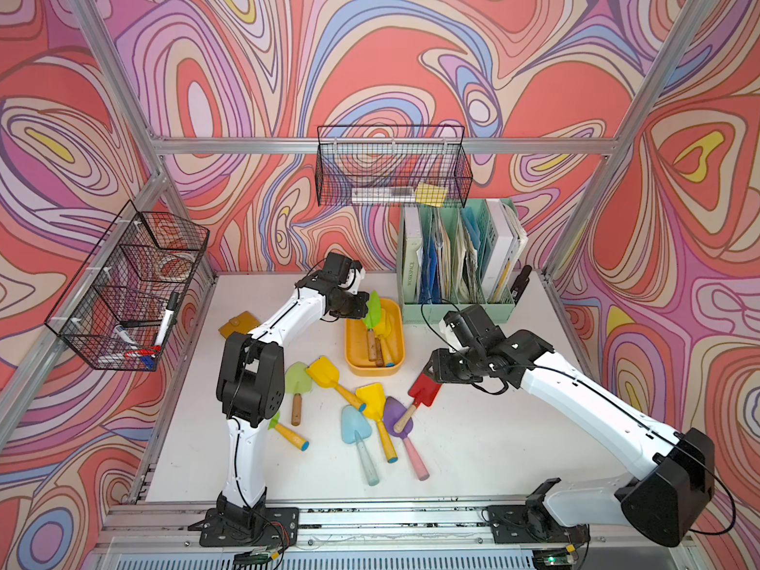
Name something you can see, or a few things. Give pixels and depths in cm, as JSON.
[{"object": "black stapler", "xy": [522, 280], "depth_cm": 117.1}, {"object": "white book in organizer", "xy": [506, 253], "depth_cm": 98.6}]
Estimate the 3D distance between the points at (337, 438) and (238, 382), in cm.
39.8
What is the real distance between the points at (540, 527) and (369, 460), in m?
0.359
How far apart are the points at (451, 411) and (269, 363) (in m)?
0.561
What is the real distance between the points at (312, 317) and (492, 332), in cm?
32.5
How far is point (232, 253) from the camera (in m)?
1.204
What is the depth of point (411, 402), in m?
0.925
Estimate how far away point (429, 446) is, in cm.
86.1
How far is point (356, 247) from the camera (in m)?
1.198
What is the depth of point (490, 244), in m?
0.994
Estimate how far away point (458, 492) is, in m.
0.809
